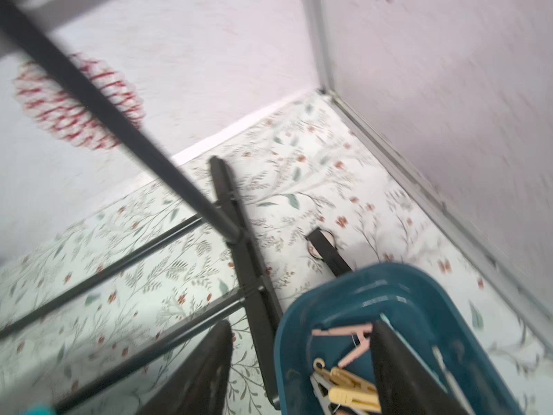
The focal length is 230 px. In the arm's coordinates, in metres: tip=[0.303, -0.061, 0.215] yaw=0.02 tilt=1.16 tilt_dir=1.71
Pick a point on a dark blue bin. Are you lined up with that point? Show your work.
Dark blue bin: pixel (395, 290)
Where the gripper would land if lowered straight down: (347, 378)
Offset right in the image ≈ 0.063 m
Offset up in the image ≈ 0.075 m
Image right, in the arm's axes = (cos(yaw), sin(yaw)) = (cos(0.02), sin(0.02)) = (1.000, 0.020)
Image up, in the arm's axes = (-sin(yaw), cos(yaw)) = (-0.020, 1.000)
Move = offset right · image right + offset up · image up = 0.063 · (1.000, 0.020) + 0.075 · (-0.020, 1.000) = (0.061, 0.076) m
New position = tip + move = (0.303, -0.061) + (0.061, 0.076) = (0.364, 0.015) m
Distance to move = √(0.061² + 0.076²) = 0.097 m
Lined up (within 0.02 m)? 0.097 ≥ 0.02, so no
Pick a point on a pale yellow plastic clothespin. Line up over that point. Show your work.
Pale yellow plastic clothespin: pixel (358, 399)
Where the gripper would land if lowered straight down: (347, 378)
Offset right in the image ≈ 0.009 m
Offset up in the image ≈ -0.017 m
Image right, in the arm's axes = (cos(yaw), sin(yaw)) = (cos(0.02), sin(0.02)) = (1.000, 0.020)
Image up, in the arm's axes = (-sin(yaw), cos(yaw)) = (-0.020, 1.000)
Move = offset right · image right + offset up · image up = 0.009 · (1.000, 0.020) + (-0.017) · (-0.020, 1.000) = (0.009, -0.017) m
New position = tip + move = (0.303, -0.061) + (0.009, -0.017) = (0.312, -0.078) m
Distance to move = √(0.009² + (-0.017)²) = 0.019 m
Already lined up (within 0.02 m)? 0.019 < 0.02, so yes
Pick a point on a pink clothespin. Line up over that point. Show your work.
Pink clothespin: pixel (358, 330)
Where the gripper would land if lowered straight down: (347, 378)
Offset right in the image ≈ 0.017 m
Offset up in the image ≈ 0.038 m
Image right, in the arm's axes = (cos(yaw), sin(yaw)) = (cos(0.02), sin(0.02)) = (1.000, 0.020)
Image up, in the arm's axes = (-sin(yaw), cos(yaw)) = (-0.020, 1.000)
Move = offset right · image right + offset up · image up = 0.017 · (1.000, 0.020) + 0.038 · (-0.020, 1.000) = (0.016, 0.038) m
New position = tip + move = (0.303, -0.061) + (0.016, 0.038) = (0.319, -0.023) m
Distance to move = √(0.016² + 0.038²) = 0.041 m
Already lined up (within 0.02 m)? 0.041 ≥ 0.02, so no
